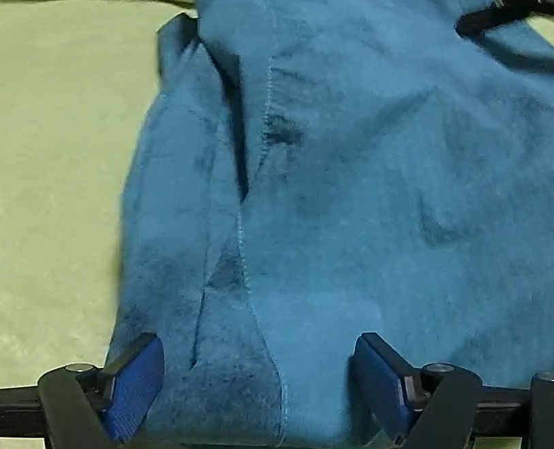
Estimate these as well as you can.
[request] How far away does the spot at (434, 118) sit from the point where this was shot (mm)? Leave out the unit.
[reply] 212
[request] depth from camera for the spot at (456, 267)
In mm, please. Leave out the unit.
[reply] 181
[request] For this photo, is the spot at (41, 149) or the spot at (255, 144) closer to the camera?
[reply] spot at (255, 144)
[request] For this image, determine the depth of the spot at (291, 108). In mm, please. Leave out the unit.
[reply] 202
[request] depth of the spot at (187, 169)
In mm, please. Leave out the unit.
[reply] 191
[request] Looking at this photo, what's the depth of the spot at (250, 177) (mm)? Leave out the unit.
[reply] 190
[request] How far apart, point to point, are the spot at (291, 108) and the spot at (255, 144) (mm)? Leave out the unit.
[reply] 24
